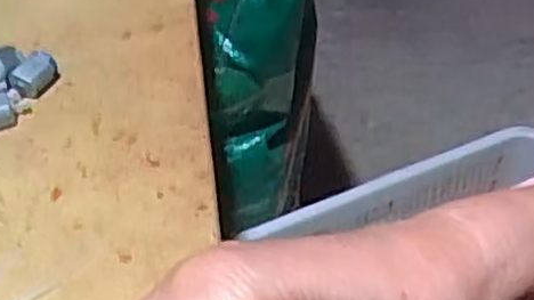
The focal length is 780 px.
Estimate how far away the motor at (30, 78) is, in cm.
47.2
